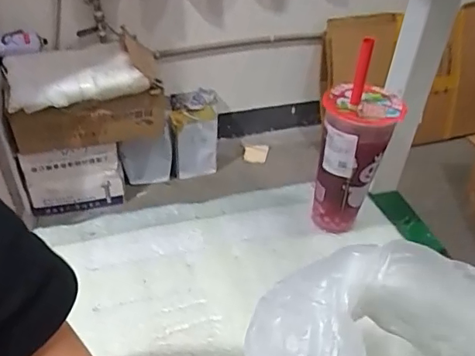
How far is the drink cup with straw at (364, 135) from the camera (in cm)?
60.1
